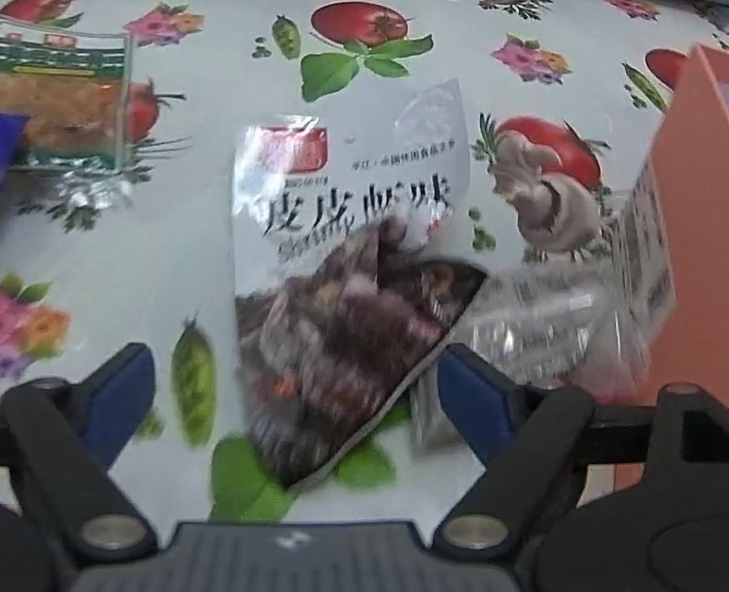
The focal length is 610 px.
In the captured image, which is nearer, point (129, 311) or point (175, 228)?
point (129, 311)

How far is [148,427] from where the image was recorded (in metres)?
0.222

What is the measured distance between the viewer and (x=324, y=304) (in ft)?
0.772

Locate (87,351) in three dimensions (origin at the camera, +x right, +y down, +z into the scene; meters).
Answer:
(-0.113, 0.026, 0.237)

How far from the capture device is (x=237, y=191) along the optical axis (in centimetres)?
29.1

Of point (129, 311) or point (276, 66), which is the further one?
point (276, 66)

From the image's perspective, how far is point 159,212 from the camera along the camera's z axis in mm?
287

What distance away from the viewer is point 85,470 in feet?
0.221

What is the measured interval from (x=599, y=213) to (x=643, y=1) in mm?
309

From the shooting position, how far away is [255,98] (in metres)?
0.343

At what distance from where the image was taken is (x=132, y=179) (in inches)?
11.67

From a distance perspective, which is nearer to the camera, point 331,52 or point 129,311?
point 129,311

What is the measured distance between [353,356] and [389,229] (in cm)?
5.3

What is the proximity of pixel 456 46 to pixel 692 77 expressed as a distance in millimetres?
211

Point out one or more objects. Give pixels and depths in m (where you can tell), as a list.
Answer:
- green-topped packet (59, 92): 0.317 m
- clear packet (560, 324)
- silver shrimp snack packet (344, 275): 0.236 m

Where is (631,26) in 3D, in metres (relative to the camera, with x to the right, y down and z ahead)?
(0.231, -0.216, 0.448)

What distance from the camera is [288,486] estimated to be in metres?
0.211

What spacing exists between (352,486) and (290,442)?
29mm
